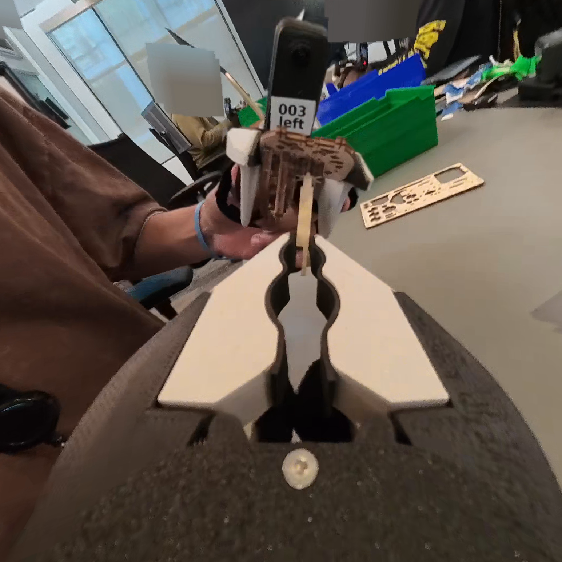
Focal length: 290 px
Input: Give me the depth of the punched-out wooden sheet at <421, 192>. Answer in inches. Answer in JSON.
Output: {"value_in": 16.6}
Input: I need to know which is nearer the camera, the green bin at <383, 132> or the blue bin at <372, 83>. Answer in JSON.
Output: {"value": "green bin"}
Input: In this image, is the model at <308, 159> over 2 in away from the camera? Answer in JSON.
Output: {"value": true}
